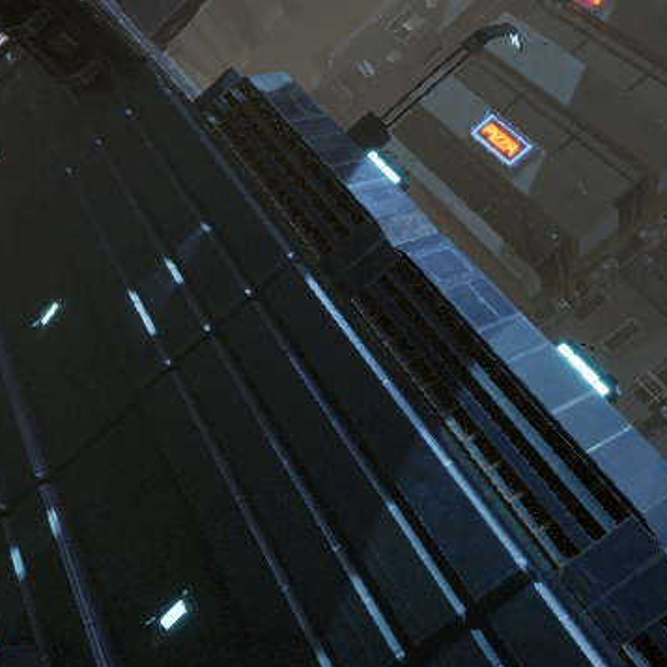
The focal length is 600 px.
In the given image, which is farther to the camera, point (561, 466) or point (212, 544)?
point (212, 544)

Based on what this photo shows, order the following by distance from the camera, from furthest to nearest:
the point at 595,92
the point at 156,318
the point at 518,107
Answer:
the point at 518,107
the point at 595,92
the point at 156,318

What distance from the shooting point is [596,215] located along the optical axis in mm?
18146

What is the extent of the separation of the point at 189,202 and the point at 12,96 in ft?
24.7

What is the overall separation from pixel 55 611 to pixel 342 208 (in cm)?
824

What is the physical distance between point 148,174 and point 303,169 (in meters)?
3.33

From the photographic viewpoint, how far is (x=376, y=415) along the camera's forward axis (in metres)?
8.40

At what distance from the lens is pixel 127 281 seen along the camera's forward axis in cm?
1157

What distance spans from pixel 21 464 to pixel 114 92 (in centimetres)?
832

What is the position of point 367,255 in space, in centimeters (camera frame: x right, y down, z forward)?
(57, -128, 995)

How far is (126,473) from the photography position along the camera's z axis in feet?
33.4

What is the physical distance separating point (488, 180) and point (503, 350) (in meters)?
13.5

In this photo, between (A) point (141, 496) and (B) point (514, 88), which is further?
(B) point (514, 88)

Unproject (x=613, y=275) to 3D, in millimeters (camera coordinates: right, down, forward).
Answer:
(8839, -1785, 18672)

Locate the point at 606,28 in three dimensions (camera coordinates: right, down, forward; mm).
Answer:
(9324, -10329, 20602)

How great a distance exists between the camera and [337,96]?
2620 centimetres

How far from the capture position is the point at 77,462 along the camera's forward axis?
35.1 feet

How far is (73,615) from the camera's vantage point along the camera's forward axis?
9350 millimetres

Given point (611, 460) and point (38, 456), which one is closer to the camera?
point (611, 460)

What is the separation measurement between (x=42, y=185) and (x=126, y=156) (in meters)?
2.38

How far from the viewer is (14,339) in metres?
12.6

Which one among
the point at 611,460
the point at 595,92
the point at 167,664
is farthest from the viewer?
the point at 595,92

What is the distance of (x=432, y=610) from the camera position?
23.6 ft
